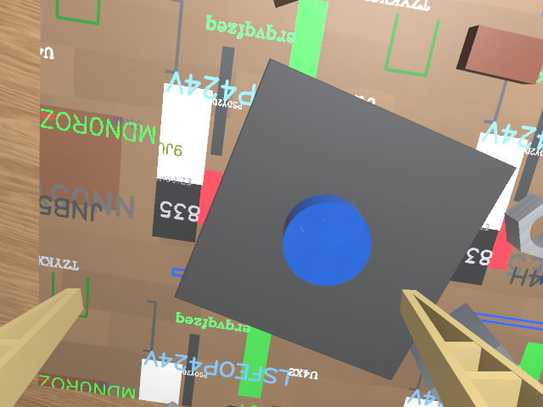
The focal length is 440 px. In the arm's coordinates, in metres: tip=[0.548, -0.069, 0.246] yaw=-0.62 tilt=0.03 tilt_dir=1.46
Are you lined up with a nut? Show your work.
Nut: pixel (522, 225)
Spot straight below the gripper: (263, 178)
Error right in the image: about 0.175 m
Error up in the image: about -0.034 m
Image right, in the arm's axes = (cos(yaw), sin(yaw)) = (cos(-0.62), sin(-0.62)) = (0.814, -0.581)
Image up, in the arm's axes = (-sin(yaw), cos(yaw)) = (0.581, 0.814)
Move = error right * image right + error up * image up = 0.175 * (0.814, -0.581) + (-0.034) * (0.581, 0.814) = (0.123, -0.129) m
New position = tip + move = (0.548, -0.069) + (0.123, -0.129) = (0.671, -0.198) m
Distance to move = sqrt(0.123^2 + (-0.129)^2) = 0.178 m
Lined up (within 0.02 m)? 0.178 >= 0.02, so no
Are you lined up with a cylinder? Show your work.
Cylinder: pixel (326, 240)
Spot straight below the gripper: (263, 178)
Error right in the image: about 0.039 m
Error up in the image: about -0.034 m
Image right, in the arm's axes = (cos(yaw), sin(yaw)) = (cos(-0.62), sin(-0.62)) = (0.814, -0.581)
Image up, in the arm's axes = (-sin(yaw), cos(yaw)) = (0.581, 0.814)
Move = error right * image right + error up * image up = 0.039 * (0.814, -0.581) + (-0.034) * (0.581, 0.814) = (0.012, -0.050) m
New position = tip + move = (0.548, -0.069) + (0.012, -0.050) = (0.560, -0.119) m
Distance to move = sqrt(0.012^2 + (-0.050)^2) = 0.051 m
Lined up (within 0.02 m)? 0.051 >= 0.02, so no
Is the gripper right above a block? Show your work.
Block: pixel (501, 55)
Spot straight below the gripper: (263, 178)
Error right in the image: about 0.147 m
Error up in the image: about 0.076 m
Image right, in the arm's axes = (cos(yaw), sin(yaw)) = (cos(-0.62), sin(-0.62)) = (0.814, -0.581)
Image up, in the arm's axes = (-sin(yaw), cos(yaw)) = (0.581, 0.814)
Move = error right * image right + error up * image up = 0.147 * (0.814, -0.581) + 0.076 * (0.581, 0.814) = (0.164, -0.024) m
New position = tip + move = (0.548, -0.069) + (0.164, -0.024) = (0.712, -0.093) m
Distance to move = sqrt(0.164^2 + (-0.024)^2) = 0.166 m
Lined up (within 0.02 m)? 0.166 >= 0.02, so no
